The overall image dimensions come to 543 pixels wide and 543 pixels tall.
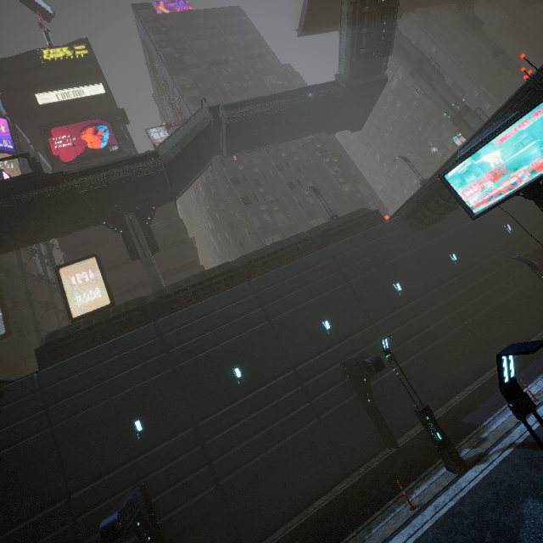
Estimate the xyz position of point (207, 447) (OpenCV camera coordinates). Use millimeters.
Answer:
(-3228, 8870, 13680)

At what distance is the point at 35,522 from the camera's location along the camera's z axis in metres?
11.8

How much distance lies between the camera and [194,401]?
14.5 m

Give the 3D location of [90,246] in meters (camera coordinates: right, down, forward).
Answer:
(-19.06, -2.63, 28.56)

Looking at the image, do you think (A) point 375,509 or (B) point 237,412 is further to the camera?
(B) point 237,412

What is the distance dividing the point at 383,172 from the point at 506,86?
27311 millimetres

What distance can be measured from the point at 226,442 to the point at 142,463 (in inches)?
157

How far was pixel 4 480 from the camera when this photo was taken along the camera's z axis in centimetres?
1227

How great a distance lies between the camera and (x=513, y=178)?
6.50 metres

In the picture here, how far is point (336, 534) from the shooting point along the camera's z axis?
10.8m

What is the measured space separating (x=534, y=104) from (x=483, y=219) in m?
19.8

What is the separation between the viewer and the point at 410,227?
2075cm

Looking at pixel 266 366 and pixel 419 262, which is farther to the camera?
pixel 419 262

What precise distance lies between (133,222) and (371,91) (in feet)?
87.0

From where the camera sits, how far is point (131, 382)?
46.7 feet

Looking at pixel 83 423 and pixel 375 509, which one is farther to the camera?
pixel 83 423

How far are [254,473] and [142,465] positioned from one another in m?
5.42

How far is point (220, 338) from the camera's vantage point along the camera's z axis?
618 inches

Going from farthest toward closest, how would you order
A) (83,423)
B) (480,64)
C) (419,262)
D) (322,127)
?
(480,64) → (322,127) → (419,262) → (83,423)

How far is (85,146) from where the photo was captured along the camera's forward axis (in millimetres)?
29703

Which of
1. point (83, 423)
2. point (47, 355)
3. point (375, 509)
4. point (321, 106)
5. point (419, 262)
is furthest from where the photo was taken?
point (321, 106)

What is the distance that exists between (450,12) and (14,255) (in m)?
87.6

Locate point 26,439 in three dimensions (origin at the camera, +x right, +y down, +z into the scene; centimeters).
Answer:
(-1152, 793, 1278)
